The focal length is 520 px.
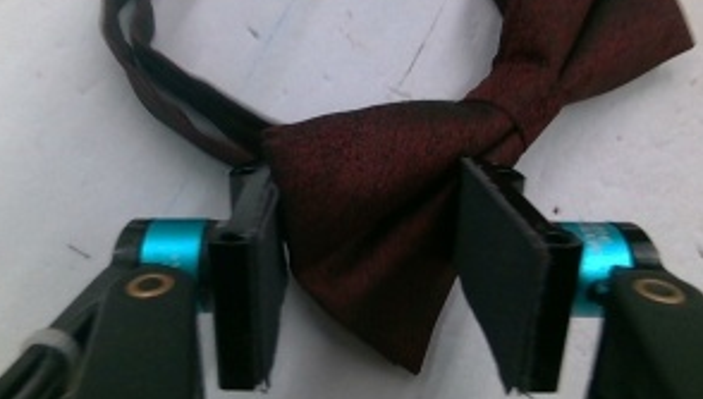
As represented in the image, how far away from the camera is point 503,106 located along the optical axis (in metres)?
0.10

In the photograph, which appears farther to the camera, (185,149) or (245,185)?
(185,149)

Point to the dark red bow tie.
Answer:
[433,185]

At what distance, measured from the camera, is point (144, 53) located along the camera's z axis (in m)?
0.11

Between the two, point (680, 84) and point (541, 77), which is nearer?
point (541, 77)

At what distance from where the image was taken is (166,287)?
0.07 meters

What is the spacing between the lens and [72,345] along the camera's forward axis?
61 millimetres

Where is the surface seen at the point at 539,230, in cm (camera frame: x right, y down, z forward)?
(2.4, 0.4, 7.0)

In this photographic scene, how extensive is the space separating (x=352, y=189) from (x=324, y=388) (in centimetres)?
4.8

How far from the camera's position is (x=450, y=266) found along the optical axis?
0.10 metres

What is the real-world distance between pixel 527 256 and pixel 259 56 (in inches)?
3.31

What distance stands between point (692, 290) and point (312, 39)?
0.315 feet

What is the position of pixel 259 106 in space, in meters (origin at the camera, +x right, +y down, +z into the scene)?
(-0.022, -0.022, 0.122)

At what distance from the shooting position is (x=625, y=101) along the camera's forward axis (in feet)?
0.46

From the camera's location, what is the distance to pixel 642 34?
114 mm

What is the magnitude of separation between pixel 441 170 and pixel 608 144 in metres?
0.07

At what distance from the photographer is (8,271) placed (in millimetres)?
104

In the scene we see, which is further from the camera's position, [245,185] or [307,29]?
[307,29]
